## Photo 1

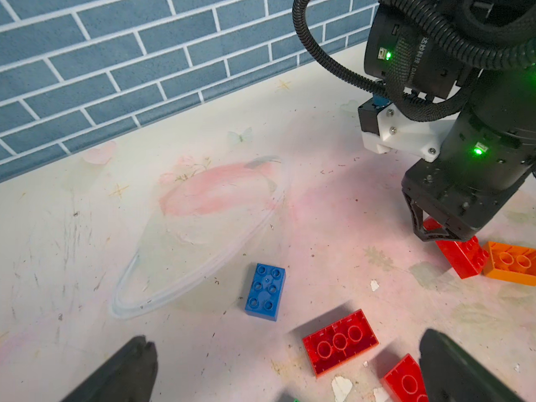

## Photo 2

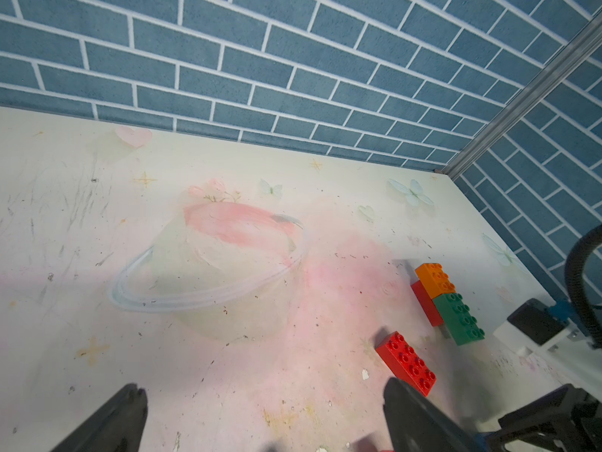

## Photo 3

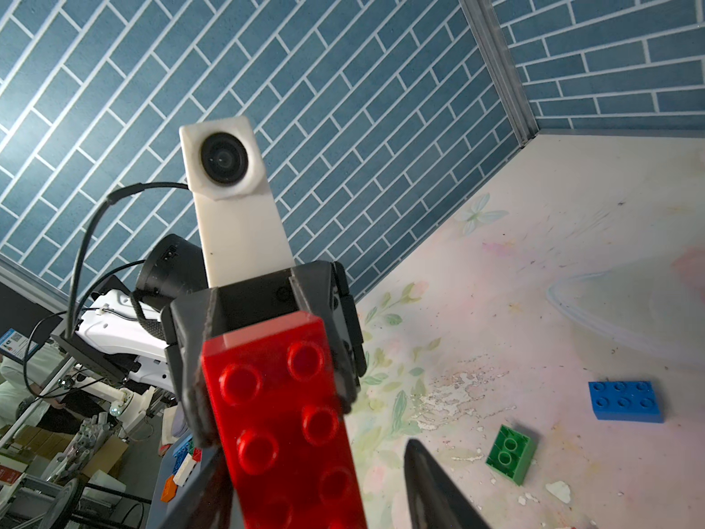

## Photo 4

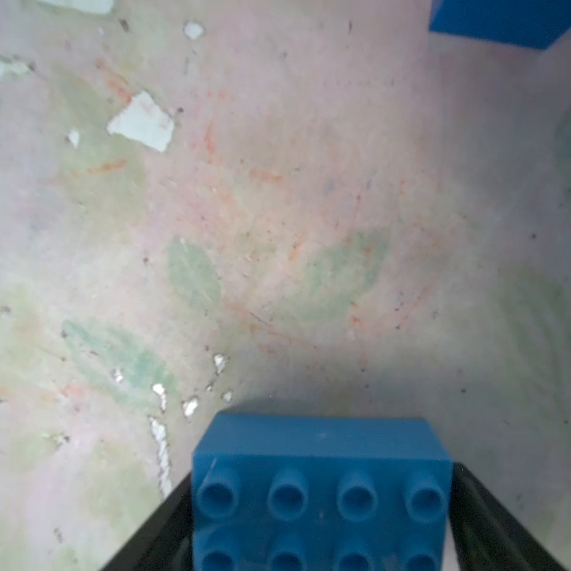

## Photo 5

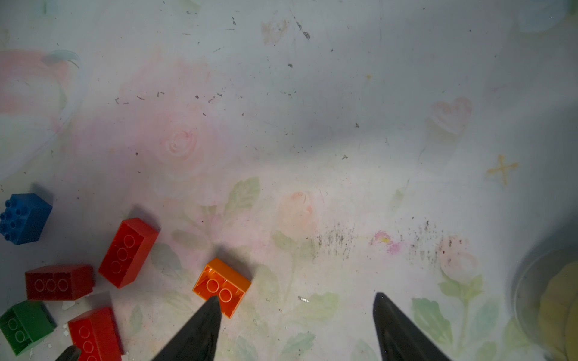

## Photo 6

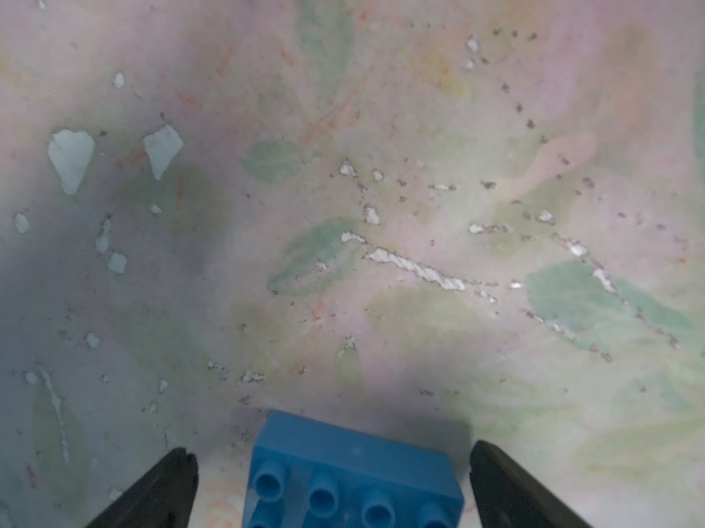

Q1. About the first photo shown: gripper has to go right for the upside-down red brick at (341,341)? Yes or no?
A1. Yes.

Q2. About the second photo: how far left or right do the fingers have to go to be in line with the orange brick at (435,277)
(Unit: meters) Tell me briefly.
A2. Roughly 0.250 metres right for the orange brick at (435,277).

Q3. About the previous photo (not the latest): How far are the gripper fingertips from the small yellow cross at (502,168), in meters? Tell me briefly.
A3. roughly 0.232 metres

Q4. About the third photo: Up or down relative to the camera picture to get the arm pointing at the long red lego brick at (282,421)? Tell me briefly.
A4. Head up to aim at the long red lego brick at (282,421).

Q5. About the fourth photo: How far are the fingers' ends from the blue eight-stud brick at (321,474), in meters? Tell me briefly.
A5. roughly 0.022 metres

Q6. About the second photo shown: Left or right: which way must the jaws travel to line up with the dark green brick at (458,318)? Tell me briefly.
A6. I'd say right.

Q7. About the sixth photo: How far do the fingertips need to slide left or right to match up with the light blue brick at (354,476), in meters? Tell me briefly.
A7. Probably 0.006 metres right.

